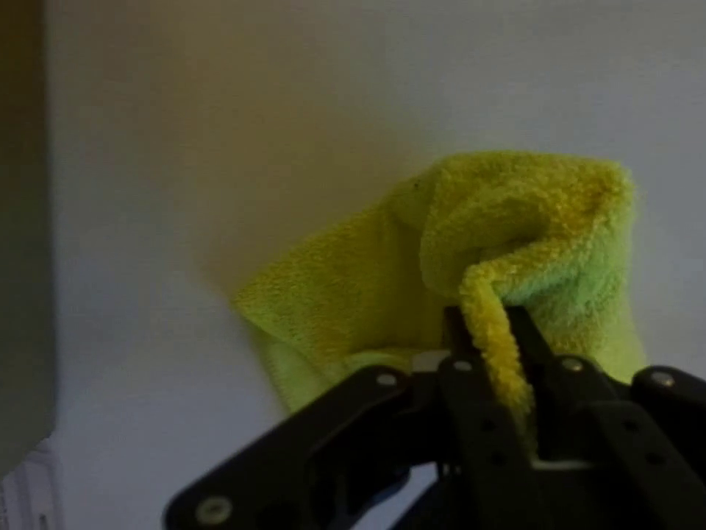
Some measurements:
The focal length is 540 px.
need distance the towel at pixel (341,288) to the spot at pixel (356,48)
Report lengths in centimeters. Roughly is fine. It's about 11cm.
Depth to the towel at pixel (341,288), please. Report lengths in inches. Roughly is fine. Depth: 11in.
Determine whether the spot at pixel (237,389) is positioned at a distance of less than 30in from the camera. Yes.
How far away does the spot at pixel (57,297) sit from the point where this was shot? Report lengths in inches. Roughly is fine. Around 13in.
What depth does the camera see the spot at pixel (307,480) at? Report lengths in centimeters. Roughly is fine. 9cm from the camera.
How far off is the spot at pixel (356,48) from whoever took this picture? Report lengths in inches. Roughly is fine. 10in or so.
